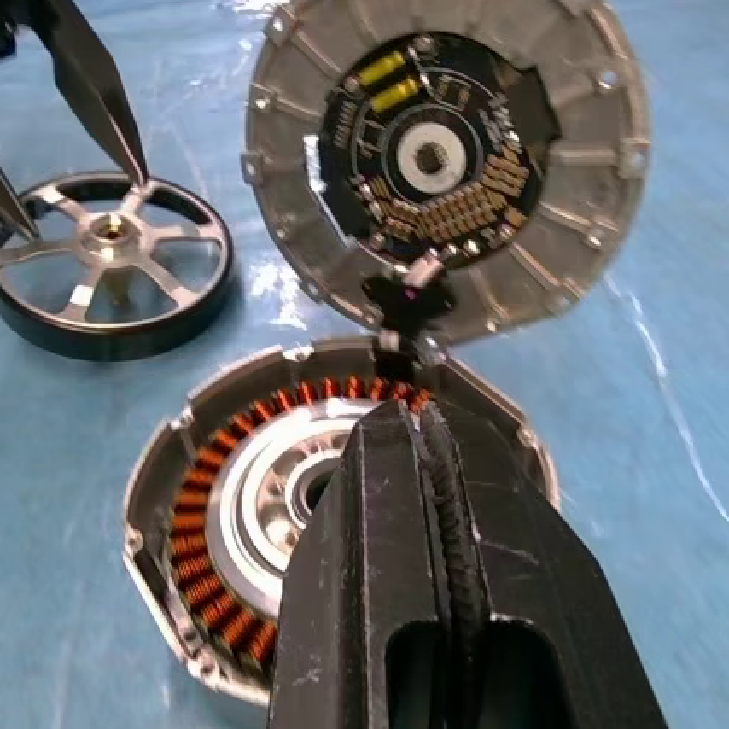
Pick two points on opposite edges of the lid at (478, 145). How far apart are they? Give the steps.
Real size ≈ 9.1 cm
Endpoints: (248, 145), (647, 145)
Size in pixels = 647 - 248 = 399 px
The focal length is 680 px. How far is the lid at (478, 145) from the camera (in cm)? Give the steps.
Depth = focal length · real size / size in pixels = 680 · 9.1 / 399 = 15.5 cm
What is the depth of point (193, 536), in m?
0.15
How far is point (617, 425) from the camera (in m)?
0.19
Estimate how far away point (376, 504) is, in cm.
7.1
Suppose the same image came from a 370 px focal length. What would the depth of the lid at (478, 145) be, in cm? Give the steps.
Depth = focal length · real size / size in pixels = 370 · 9.1 / 399 = 8.4 cm
